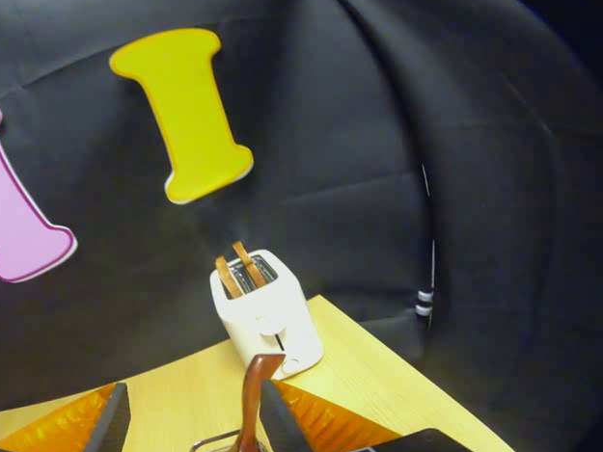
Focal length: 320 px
Q: camera to the spot at column 231, row 38 distance pls
A rough figure will do.
A: 42 cm
Q: Of the spot at column 120, row 206 and the spot at column 240, row 111, which one is farther from the camera?
A: the spot at column 240, row 111
Q: Of the two, the spot at column 239, row 332 and the spot at column 323, row 109, which one is farther back?
A: the spot at column 323, row 109
Q: the depth at the spot at column 409, row 77? A rough figure will do.
A: 50 cm
Q: What's the camera's distance to the spot at column 161, row 273? A rough figure will do.
A: 48 cm
